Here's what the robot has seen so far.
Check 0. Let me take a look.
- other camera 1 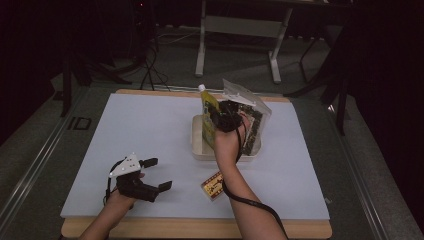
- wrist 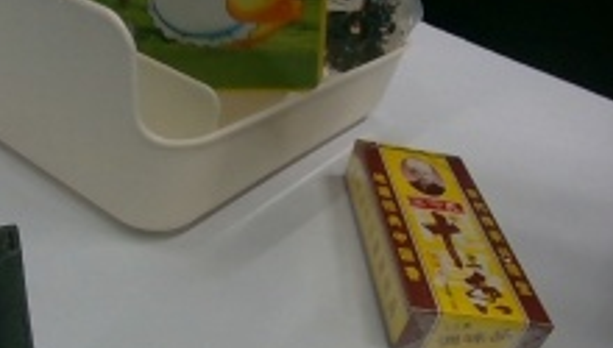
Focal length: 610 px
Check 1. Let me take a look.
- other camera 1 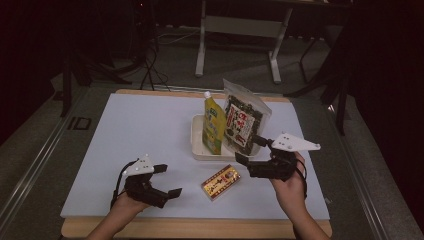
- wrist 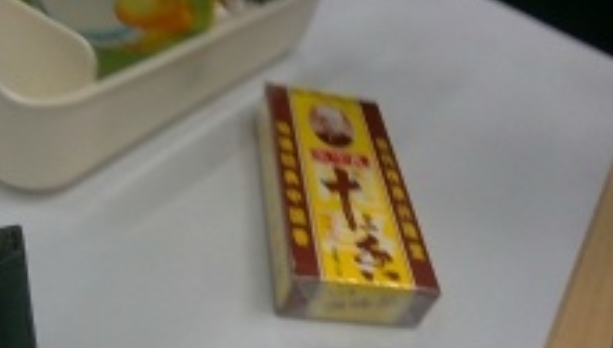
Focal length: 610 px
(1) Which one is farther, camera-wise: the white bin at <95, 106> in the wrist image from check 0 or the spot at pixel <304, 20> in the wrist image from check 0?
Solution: spot at pixel <304, 20> in the wrist image from check 0
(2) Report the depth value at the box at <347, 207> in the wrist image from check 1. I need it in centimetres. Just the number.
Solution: 24.3
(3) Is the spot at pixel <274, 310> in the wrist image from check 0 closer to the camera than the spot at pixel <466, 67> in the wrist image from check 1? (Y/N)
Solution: Y
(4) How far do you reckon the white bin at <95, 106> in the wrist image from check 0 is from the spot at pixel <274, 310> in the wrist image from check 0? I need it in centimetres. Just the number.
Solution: 10.0
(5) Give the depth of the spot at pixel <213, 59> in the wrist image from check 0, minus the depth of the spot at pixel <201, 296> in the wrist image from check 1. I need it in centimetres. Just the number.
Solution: 4.2
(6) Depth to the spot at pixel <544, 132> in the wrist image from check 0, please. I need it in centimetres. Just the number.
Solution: 44.8
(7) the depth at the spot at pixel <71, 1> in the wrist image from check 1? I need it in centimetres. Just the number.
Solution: 23.3
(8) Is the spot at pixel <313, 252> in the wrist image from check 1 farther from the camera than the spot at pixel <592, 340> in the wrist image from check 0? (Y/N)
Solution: N
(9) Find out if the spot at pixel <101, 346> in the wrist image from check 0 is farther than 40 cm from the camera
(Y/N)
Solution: N
